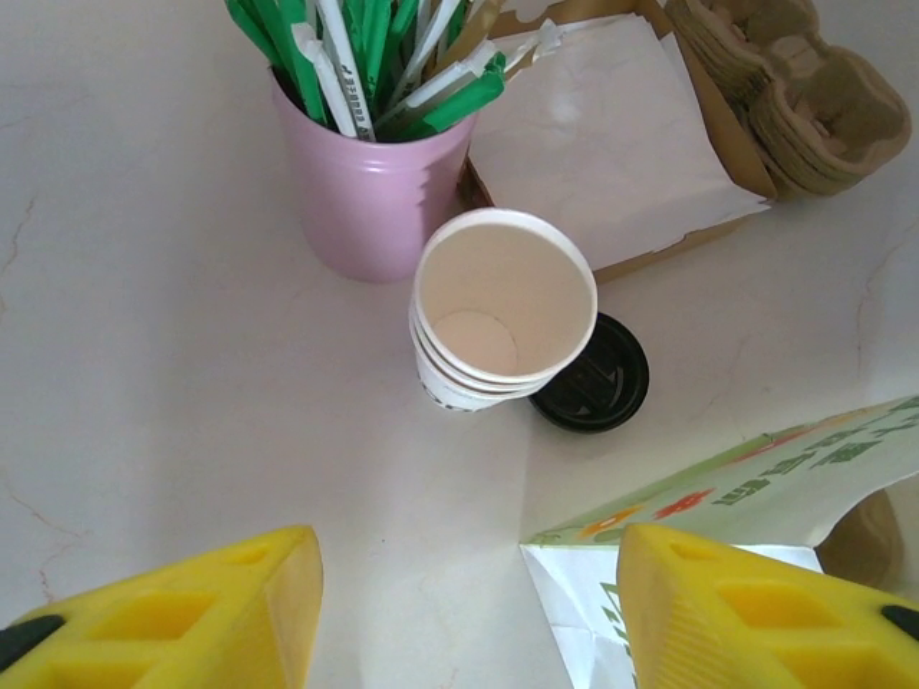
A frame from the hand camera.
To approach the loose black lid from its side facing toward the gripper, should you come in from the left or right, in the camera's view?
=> Left.
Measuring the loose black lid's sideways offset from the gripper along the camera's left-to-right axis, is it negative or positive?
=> Positive.
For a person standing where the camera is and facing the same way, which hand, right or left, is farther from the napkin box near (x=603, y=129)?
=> Left.
